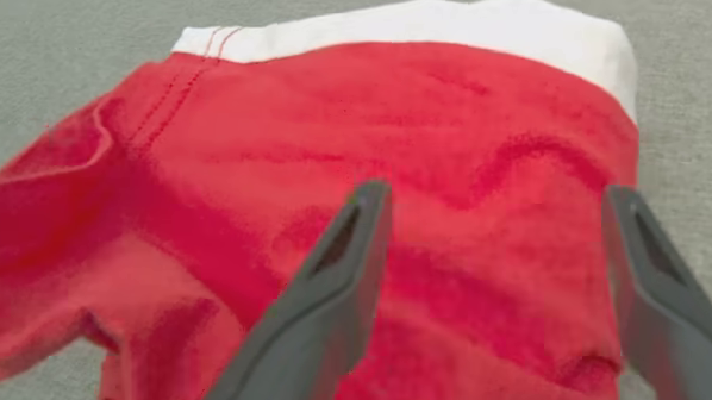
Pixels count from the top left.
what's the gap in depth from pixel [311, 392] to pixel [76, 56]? about 10.9 inches
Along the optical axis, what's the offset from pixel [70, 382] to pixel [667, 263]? about -5.0 inches
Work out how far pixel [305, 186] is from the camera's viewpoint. about 5.9 inches
